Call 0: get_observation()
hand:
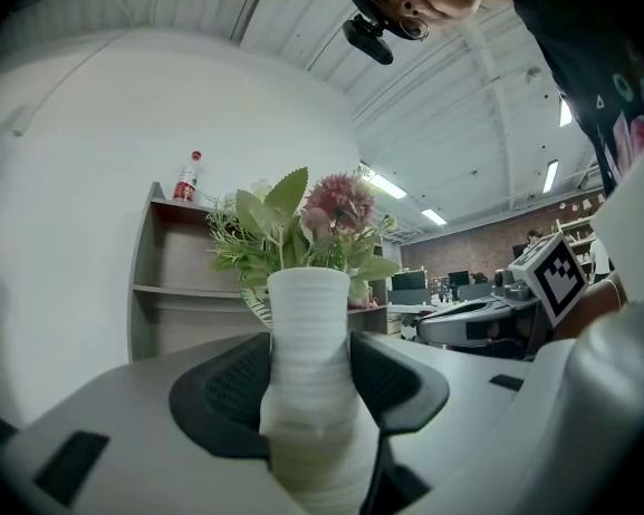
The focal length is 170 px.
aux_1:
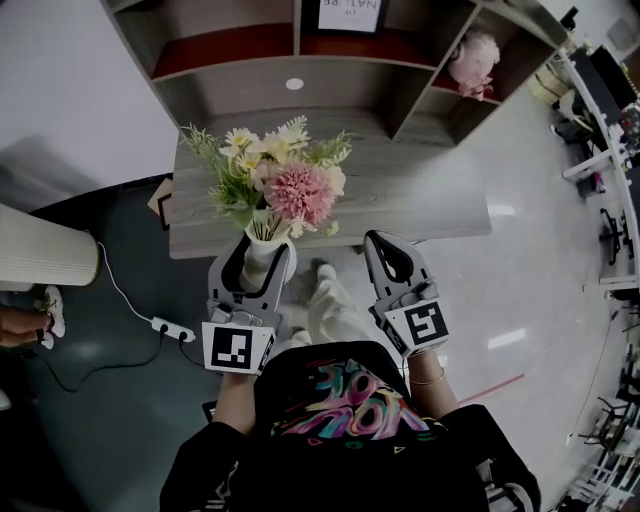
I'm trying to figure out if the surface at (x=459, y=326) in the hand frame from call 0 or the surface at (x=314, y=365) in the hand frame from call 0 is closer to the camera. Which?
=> surface at (x=314, y=365) in the hand frame from call 0
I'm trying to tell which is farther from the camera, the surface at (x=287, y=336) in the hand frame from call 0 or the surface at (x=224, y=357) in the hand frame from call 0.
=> surface at (x=287, y=336) in the hand frame from call 0
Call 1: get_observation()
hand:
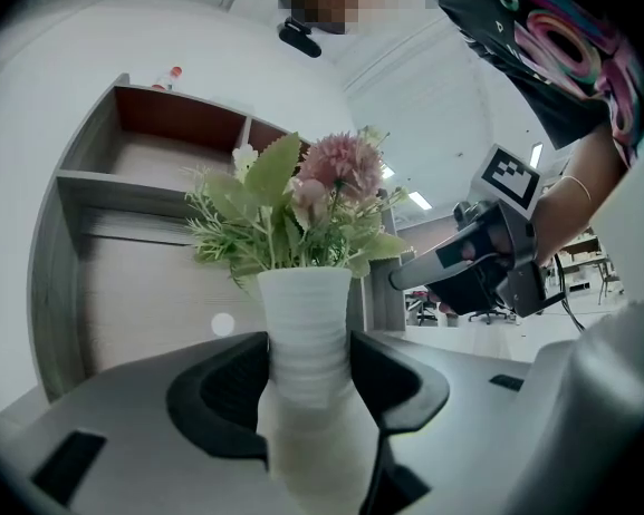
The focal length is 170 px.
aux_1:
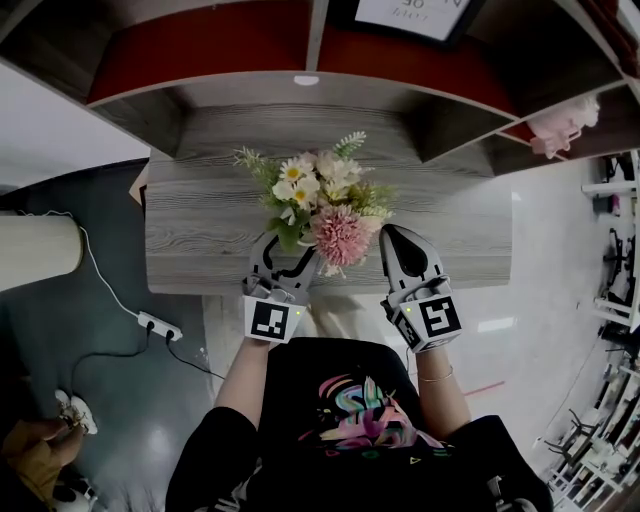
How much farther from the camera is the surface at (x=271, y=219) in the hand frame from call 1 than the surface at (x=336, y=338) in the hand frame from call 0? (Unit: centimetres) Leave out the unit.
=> 2.5
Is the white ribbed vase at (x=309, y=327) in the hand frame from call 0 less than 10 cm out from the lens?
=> yes
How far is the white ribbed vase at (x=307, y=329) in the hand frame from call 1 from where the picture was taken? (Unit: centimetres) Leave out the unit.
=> 8.8
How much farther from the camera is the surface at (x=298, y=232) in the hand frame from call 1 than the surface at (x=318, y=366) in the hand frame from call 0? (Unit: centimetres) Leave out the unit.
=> 3.4
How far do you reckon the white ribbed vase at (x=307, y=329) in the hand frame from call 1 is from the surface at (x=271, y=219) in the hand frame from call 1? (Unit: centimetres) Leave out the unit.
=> 7.3
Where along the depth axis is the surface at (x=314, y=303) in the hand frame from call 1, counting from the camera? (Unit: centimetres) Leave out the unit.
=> 8.9
